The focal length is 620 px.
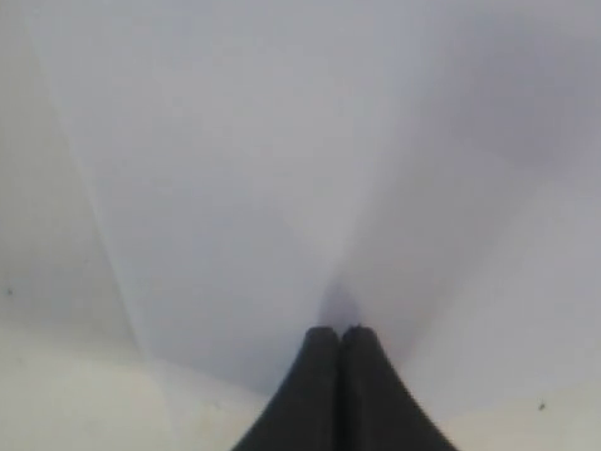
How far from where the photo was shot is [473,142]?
0.386ft

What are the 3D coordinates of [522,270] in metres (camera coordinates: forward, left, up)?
(0.122, -0.044, -0.009)

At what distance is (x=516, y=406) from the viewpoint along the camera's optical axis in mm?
128

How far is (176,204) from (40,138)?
0.027 metres

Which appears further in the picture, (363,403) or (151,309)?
(151,309)

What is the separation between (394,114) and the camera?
0.381ft

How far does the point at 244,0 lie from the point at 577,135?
0.068 metres

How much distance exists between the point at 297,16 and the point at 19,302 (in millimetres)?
75

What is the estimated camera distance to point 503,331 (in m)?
0.125

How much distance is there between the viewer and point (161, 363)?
0.124 meters

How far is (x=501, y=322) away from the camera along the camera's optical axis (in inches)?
4.89

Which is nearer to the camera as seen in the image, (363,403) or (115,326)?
(363,403)

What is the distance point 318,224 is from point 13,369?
0.065 metres

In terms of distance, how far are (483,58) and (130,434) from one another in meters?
0.100

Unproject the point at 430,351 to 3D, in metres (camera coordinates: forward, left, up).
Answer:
(0.125, -0.026, -0.025)

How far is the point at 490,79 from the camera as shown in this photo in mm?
116

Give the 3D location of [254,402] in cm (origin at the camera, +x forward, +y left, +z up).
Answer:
(12.6, 0.9, -3.5)

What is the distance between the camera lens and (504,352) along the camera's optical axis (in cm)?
12.5

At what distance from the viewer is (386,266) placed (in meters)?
0.122
